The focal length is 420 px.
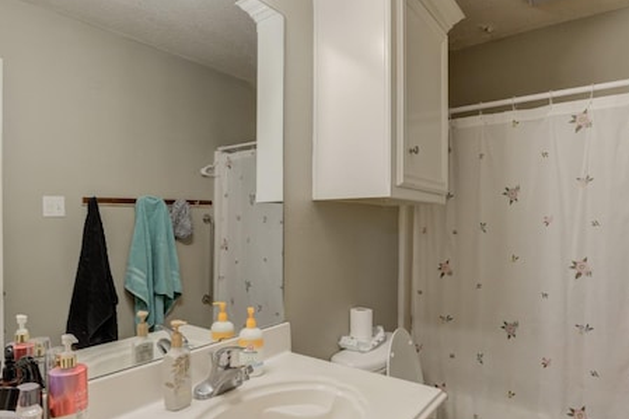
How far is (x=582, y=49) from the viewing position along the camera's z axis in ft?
7.23

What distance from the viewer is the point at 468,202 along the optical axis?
6.94 ft

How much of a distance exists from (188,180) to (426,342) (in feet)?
5.24

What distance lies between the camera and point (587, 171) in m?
1.87

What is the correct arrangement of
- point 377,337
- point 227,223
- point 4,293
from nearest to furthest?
point 4,293 → point 227,223 → point 377,337

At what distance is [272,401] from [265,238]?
0.49 meters

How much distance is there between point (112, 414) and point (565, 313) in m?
1.83

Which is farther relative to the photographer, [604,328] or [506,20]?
[506,20]

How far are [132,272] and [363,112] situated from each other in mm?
844

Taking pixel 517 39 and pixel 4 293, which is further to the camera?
pixel 517 39

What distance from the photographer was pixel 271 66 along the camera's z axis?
1.33m

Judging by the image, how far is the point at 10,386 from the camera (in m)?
0.59

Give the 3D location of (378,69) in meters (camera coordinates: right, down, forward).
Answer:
(0.19, -0.42, 1.33)

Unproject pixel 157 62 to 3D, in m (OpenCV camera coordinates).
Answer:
(-0.39, -0.36, 1.03)

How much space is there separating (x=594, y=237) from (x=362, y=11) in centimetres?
134

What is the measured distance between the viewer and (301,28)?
1436 millimetres

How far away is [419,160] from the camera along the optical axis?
4.92 ft

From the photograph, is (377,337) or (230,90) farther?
(377,337)

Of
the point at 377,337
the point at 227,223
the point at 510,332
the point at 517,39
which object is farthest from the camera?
the point at 517,39

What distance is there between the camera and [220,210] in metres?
1.17

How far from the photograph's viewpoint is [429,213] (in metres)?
2.21

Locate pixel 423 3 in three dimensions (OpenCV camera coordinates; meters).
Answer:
(0.37, -0.70, 1.52)

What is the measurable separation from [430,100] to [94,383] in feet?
4.54
